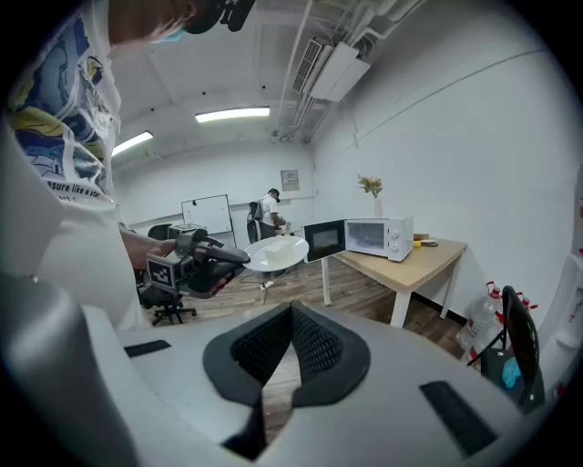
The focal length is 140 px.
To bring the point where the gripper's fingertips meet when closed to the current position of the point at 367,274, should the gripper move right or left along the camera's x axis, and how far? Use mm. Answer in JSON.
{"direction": "right", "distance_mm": 434}

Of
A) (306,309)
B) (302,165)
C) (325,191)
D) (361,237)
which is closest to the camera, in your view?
(306,309)

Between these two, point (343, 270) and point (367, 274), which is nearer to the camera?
point (367, 274)

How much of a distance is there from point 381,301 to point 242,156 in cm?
389.4

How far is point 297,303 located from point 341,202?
105.28 inches

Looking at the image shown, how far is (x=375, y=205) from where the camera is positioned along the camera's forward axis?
864mm

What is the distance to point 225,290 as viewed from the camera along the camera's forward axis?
6.484 ft

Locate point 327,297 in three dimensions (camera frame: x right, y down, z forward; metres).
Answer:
(0.402, 0.712, 1.449)

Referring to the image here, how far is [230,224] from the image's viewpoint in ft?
10.151

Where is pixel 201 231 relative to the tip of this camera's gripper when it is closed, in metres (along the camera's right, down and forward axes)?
(-0.184, -0.061, 0.155)

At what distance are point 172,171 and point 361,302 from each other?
4.649m

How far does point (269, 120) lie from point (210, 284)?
3.387 metres

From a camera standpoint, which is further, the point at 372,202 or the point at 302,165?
the point at 302,165

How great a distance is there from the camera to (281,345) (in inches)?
3.55

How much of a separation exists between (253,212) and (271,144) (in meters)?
2.123

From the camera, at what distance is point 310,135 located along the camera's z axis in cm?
304.0

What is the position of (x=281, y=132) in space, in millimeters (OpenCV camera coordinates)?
(-238, -2447, 2855)

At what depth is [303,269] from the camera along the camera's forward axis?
255.8 centimetres

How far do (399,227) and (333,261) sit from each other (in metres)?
2.226

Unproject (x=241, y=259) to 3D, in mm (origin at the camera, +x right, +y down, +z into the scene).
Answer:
(-98, 48, 258)

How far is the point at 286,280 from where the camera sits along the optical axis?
2.185 meters

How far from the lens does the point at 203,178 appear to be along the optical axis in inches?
113.20

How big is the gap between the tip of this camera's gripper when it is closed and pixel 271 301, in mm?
1759

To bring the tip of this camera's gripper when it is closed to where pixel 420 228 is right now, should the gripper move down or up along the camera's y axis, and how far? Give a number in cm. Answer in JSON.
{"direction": "up", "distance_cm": 11.7}

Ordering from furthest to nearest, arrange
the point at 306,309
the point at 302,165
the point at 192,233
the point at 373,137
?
the point at 302,165, the point at 373,137, the point at 192,233, the point at 306,309

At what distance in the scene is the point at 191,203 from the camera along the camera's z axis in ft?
9.206
